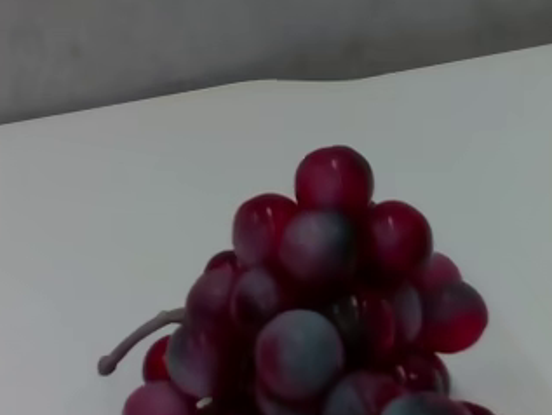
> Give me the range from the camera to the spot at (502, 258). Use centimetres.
34 cm.
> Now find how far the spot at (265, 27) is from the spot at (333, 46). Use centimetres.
4 cm.
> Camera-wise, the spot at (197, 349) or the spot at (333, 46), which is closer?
The spot at (197, 349).
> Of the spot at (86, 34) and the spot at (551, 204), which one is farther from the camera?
The spot at (86, 34).
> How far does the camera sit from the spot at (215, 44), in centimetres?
50 cm.
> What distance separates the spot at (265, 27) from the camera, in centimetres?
51 cm.
